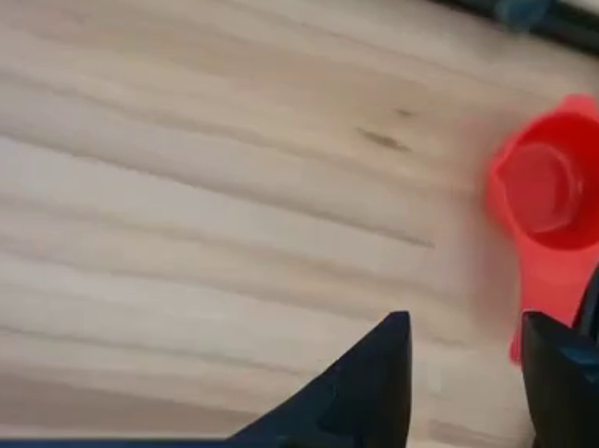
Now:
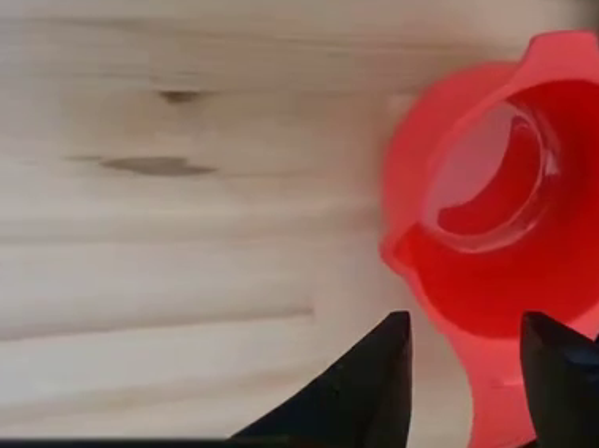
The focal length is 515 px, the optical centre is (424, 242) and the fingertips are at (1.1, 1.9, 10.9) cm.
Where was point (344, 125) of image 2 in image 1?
[473, 144]
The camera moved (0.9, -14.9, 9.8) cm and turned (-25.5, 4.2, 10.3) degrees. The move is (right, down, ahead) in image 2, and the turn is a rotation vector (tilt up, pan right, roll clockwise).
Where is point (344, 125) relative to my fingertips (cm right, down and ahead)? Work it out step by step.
In image 1: (473, 144)
Lens distortion: small
Corrected for the turn = (473, 144) rotated by (25.5, -4.2, -10.3) degrees = (395, -140)
Shift in y = -140 - 125 = -265 px
Pixels from centre = -140 - 242 = -382 px
Depth = (focal length × move down - pixels from centre × move ahead) / shift = (515 × (-14.9) - (-382) × 9.8) / (-265) = (-7673.5 - (-3743.6)) / (-265) = -3929.9 / (-265) = 14.8 cm
Right of the camera = (x - centre x) × depth / focal length = (344 - 424) × 14.8 / 515 = -2.3 cm
Down from the camera = (y - centre y) × depth / focal length = (125 - 242) × 14.8 / 515 = -3.4 cm
Offset = (right, down, depth) - fingertips = (-2.3, -3.4, 14.8) - (1.1, 1.9, 10.9) = (-3.4, -5.3, 3.9) cm
Would closing now pinch that exact spot? no
